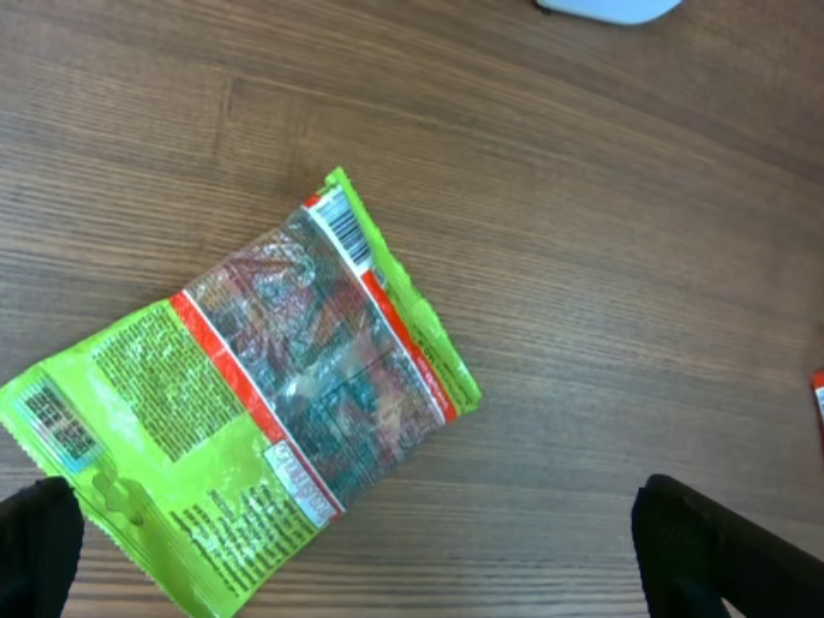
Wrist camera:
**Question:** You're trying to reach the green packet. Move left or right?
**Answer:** Left.

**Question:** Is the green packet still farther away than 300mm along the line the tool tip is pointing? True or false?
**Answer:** False.

